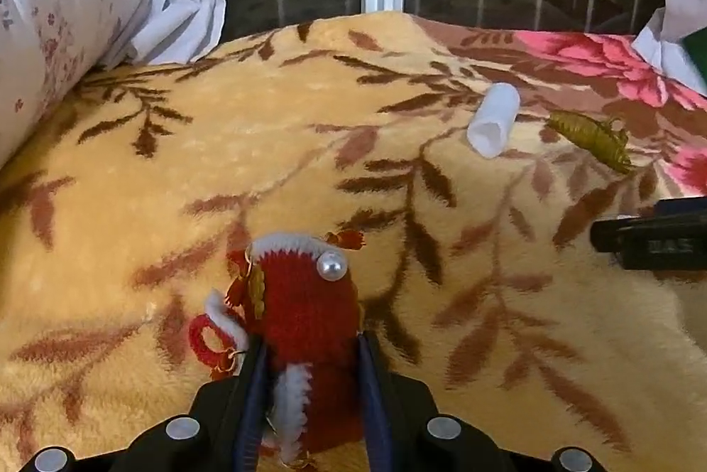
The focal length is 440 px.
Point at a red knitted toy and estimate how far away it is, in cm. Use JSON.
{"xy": [290, 295], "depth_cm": 11.3}
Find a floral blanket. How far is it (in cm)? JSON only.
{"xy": [62, 301], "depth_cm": 20.3}
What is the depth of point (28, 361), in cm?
16.6
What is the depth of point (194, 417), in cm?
8.3
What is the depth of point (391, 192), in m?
0.262
